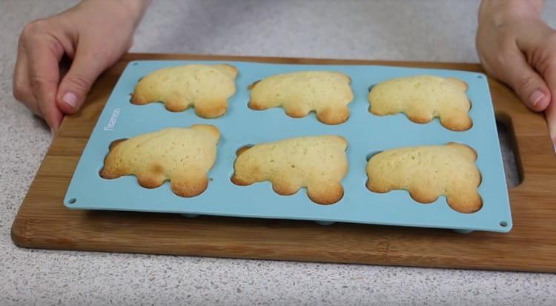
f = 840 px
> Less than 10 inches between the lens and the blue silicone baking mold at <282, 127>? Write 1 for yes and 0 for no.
0
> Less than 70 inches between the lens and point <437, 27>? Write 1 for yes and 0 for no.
1
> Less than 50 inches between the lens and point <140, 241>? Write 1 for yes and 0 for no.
1
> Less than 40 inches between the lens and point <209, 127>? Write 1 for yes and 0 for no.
1
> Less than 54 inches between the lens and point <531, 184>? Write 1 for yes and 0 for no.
1
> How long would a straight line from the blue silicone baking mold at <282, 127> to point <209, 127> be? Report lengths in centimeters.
5
